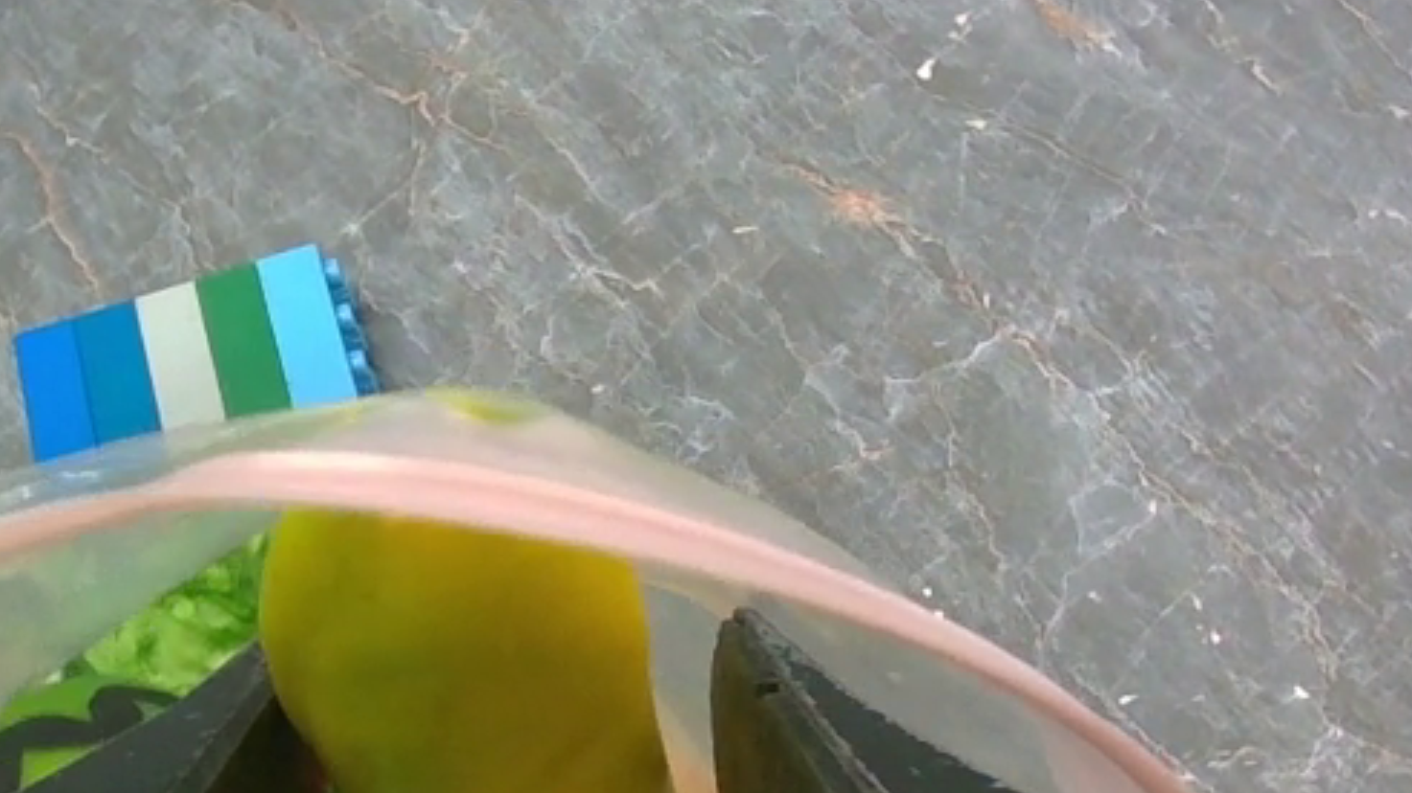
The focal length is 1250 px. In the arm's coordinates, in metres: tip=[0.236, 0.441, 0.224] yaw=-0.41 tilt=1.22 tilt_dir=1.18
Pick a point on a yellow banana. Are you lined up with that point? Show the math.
Yellow banana: at (452, 633)
Where the gripper would land, going straight down: (521, 632)
Gap right in the picture ≈ -0.005 m
Gap up in the picture ≈ -0.006 m
Picture right, in the arm's axes = (cos(yaw), sin(yaw)) = (cos(-0.41), sin(-0.41)) = (0.917, -0.399)
Picture up, in the arm's axes = (-sin(yaw), cos(yaw)) = (0.399, 0.917)
Move = gap right * picture right + gap up * picture up = -0.005 * (0.917, -0.399) + (-0.006) * (0.399, 0.917) = (-0.007, -0.004) m
Target = tip + move = (0.236, 0.441) + (-0.007, -0.004) = (0.229, 0.437) m
Distance to move = sqrt((-0.007)^2 + (-0.004)^2) = 0.008 m
Lined up (within 0.02 m)? 0.008 < 0.02, so yes
